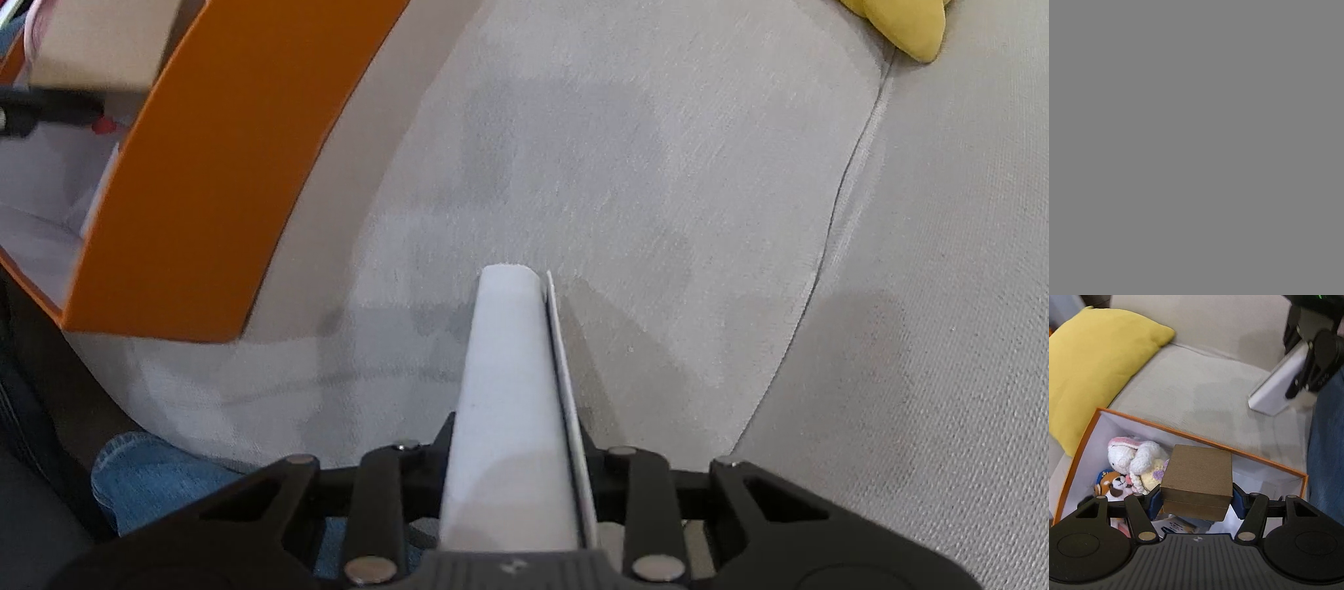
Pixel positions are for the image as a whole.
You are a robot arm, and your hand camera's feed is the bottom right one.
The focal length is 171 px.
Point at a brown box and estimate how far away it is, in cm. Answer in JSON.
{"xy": [1196, 476], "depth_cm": 13.3}
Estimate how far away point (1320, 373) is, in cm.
13.8
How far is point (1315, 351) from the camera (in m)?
0.128
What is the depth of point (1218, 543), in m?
0.057
